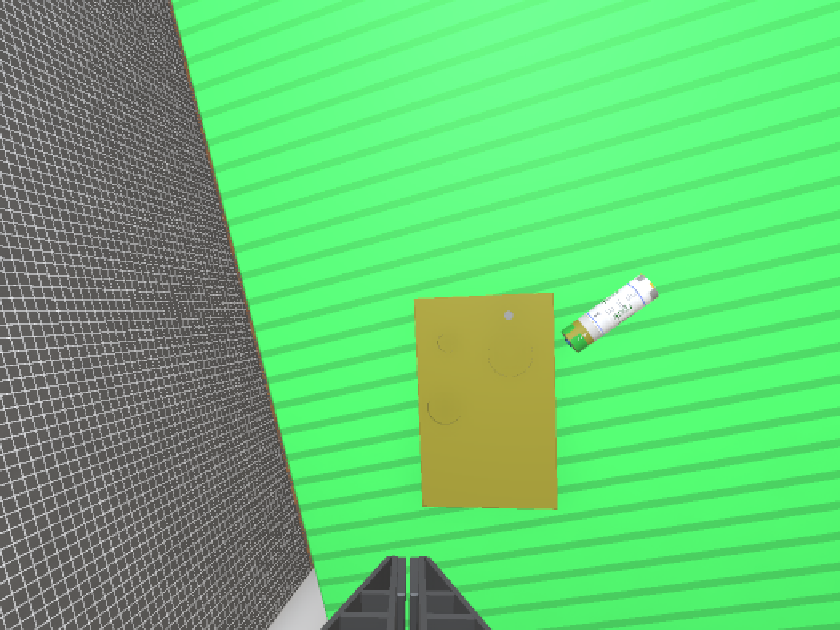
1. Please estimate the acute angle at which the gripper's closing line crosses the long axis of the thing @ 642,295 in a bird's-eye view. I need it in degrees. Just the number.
38
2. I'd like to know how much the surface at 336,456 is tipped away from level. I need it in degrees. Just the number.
0
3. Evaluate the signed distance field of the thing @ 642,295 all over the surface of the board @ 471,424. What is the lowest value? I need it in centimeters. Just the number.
0.5
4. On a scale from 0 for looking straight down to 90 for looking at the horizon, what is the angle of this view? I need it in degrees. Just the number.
9
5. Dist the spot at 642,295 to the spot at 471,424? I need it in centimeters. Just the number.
15.8
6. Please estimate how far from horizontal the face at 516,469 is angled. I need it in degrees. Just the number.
0
